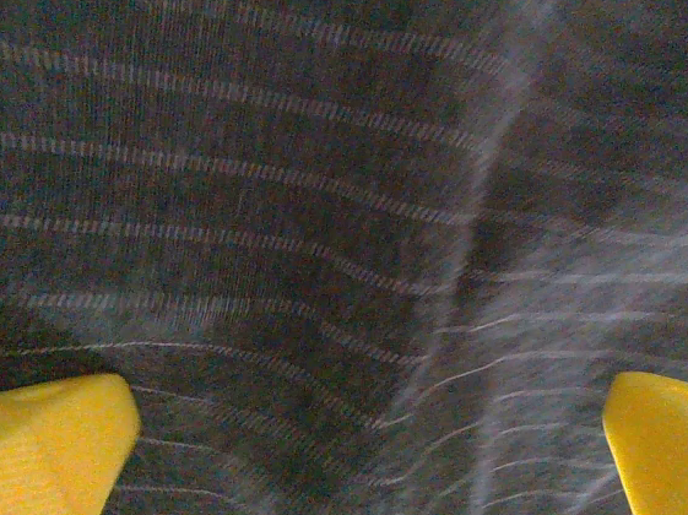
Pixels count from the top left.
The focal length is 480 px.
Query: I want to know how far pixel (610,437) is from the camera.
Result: 9.3 cm
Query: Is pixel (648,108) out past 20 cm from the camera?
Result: no
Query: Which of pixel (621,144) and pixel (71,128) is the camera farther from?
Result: pixel (621,144)
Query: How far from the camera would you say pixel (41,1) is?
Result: 6.6 cm
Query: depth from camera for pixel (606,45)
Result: 9.0 cm
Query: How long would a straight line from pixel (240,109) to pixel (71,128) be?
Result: 2.4 cm
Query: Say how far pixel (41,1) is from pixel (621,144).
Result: 10.3 cm
